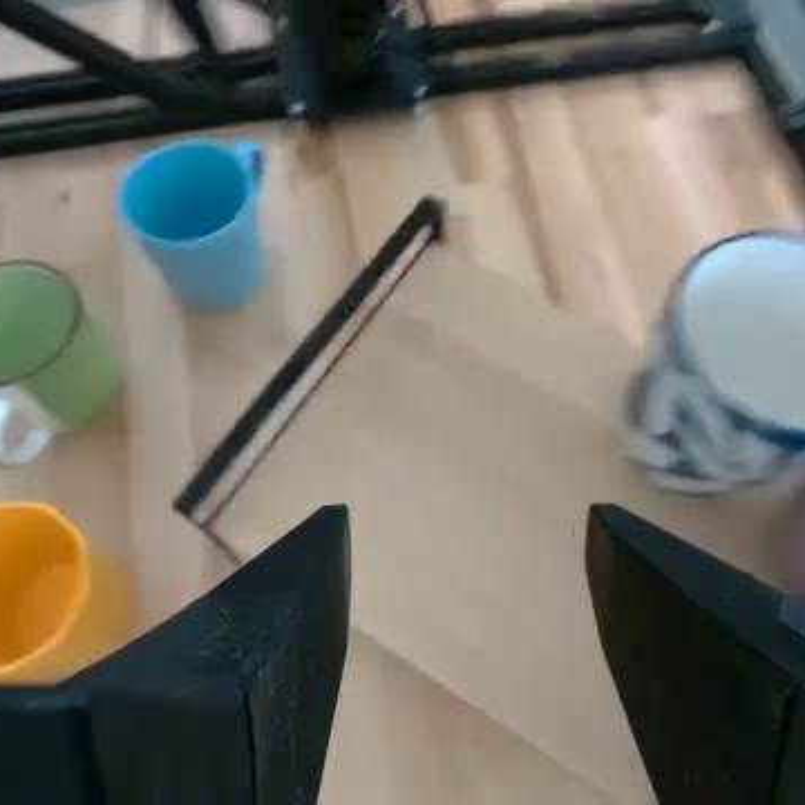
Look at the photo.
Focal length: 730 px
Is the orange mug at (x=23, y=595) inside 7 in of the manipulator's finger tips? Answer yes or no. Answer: No.
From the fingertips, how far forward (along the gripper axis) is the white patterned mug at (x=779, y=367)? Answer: Approx. 14.8 cm.
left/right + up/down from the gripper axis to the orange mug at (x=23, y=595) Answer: Shift 24.5 cm left and 20.7 cm down.
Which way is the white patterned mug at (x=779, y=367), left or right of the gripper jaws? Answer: Hmm, right.
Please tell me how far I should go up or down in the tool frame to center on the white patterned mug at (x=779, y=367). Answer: Shift 2.1 cm down.
